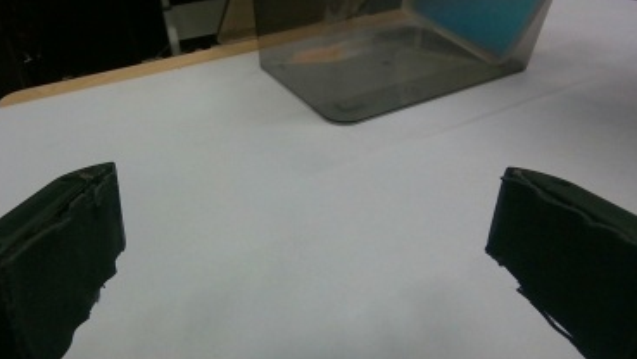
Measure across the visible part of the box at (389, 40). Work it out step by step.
True span ≈ 25.3 cm
Endpoints: (259, 40), (536, 40)
Apparent span = 536 − 259 = 277 px
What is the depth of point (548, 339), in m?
0.155
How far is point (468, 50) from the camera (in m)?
0.308
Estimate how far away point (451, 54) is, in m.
0.301
